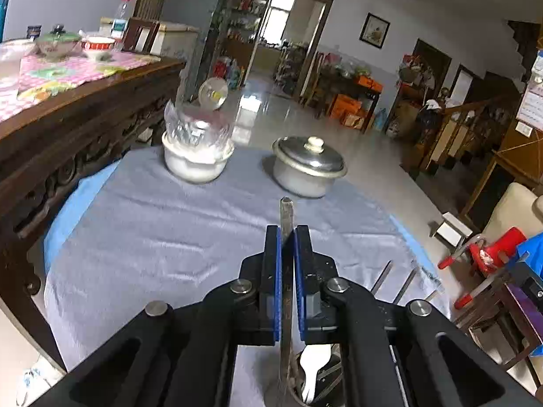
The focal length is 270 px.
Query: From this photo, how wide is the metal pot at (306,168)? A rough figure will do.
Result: roughly 199 millimeters
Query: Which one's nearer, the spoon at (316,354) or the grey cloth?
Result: Closer: the spoon
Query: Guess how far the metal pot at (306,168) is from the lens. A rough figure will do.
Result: The camera is 682 millimeters from the metal pot at (306,168).
